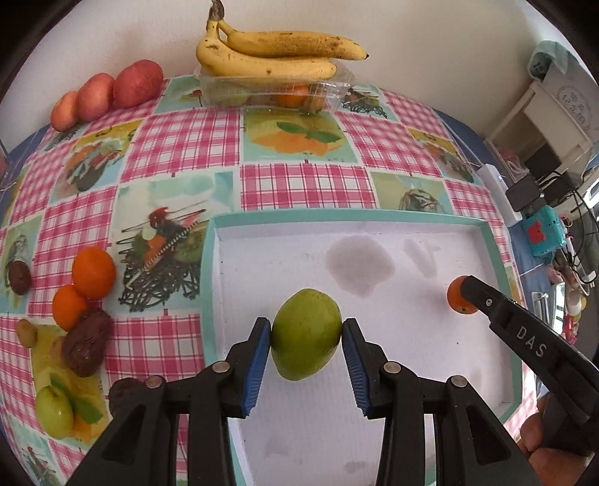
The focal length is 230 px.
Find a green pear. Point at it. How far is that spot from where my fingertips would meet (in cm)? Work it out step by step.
Where the fingertips would meet: pixel (302, 322), depth ≈ 13.1 cm
Green pear: pixel (305, 338), depth ≈ 10.5 cm
Ahead = object depth - fingertip depth = 10.5 - 13.1 = -2.6 cm
Right of the fingertips ≈ 0.1 cm
Down from the fingertips ≈ 0.1 cm
Straight-line distance = sqrt(ahead^2 + right^2 + down^2) = sqrt((-2.6)^2 + 0.1^2 + 0.1^2) = 2.6 cm
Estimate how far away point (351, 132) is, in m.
0.239
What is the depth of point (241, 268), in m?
0.159
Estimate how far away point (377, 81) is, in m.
0.319
